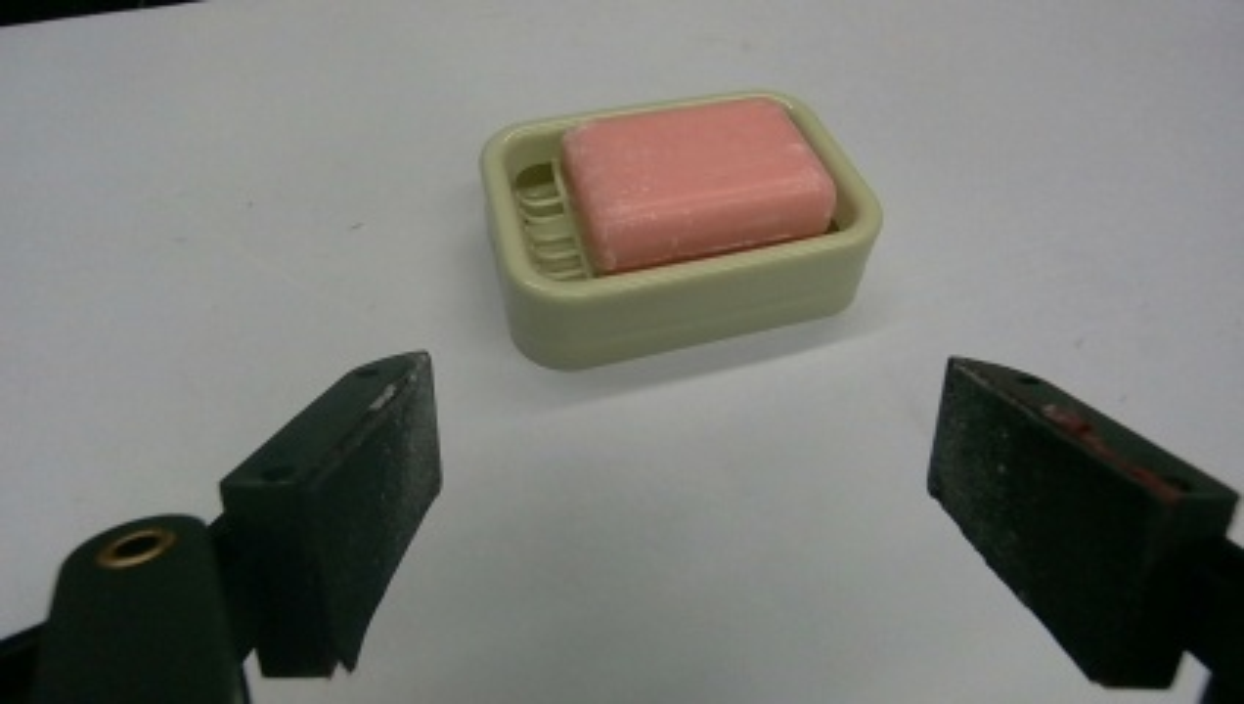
The longest measurement of the pink soap bar is around 0.078 metres.
The camera sees the pink soap bar at a depth of 0.188 metres.
